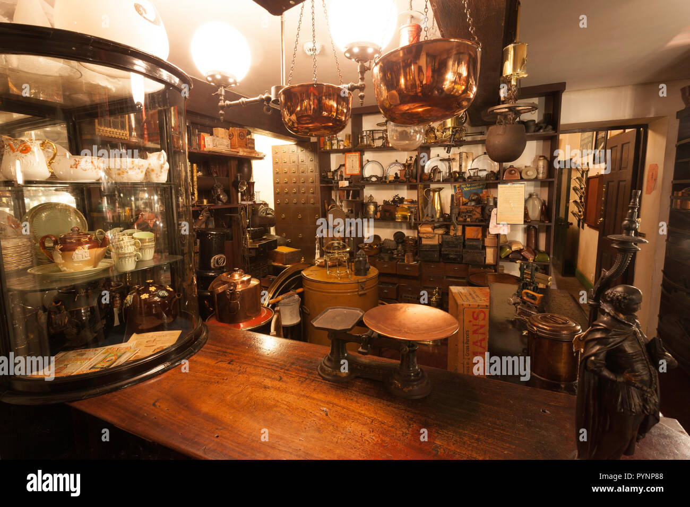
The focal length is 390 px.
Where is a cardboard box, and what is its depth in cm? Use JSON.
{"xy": [468, 327], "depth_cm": 185.9}
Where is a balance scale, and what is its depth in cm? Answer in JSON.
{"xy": [383, 335], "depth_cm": 126.8}
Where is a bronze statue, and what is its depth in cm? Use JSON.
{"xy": [617, 362], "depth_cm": 88.5}
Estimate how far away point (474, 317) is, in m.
1.843
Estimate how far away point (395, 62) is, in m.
0.930
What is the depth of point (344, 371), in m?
1.408
